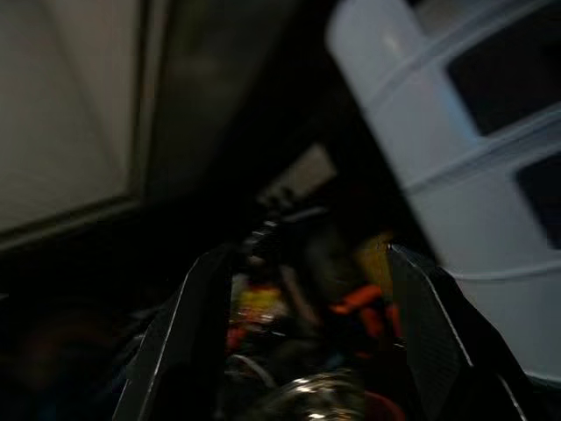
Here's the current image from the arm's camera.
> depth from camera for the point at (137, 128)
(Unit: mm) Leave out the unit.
727
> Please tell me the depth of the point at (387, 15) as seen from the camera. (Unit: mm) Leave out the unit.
317
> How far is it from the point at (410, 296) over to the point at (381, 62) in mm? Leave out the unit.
303
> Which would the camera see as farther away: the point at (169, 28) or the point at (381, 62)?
point at (169, 28)
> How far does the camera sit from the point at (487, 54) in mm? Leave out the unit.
283
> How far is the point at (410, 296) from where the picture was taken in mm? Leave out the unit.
90
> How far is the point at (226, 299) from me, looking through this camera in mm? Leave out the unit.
89
